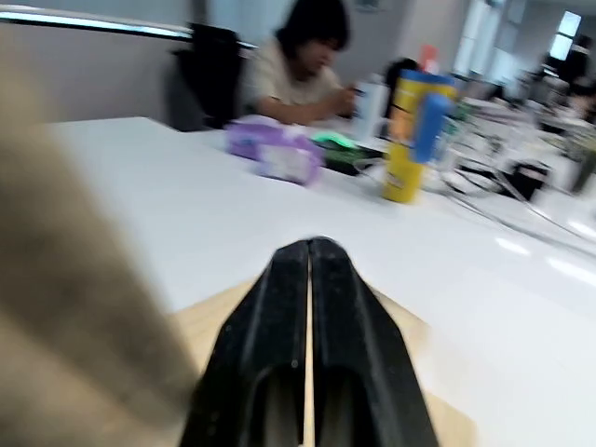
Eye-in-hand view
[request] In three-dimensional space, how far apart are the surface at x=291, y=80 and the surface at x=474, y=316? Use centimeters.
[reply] 111.4 cm
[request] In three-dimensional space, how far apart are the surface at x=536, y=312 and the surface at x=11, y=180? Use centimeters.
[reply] 41.3 cm
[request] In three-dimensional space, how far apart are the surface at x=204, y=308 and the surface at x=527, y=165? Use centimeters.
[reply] 67.5 cm
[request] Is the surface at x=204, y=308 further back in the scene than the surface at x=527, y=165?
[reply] no
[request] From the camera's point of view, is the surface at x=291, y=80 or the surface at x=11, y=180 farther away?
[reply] the surface at x=291, y=80
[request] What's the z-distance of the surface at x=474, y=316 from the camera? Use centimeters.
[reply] 28.6 cm
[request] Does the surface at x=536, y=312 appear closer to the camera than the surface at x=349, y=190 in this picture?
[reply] yes
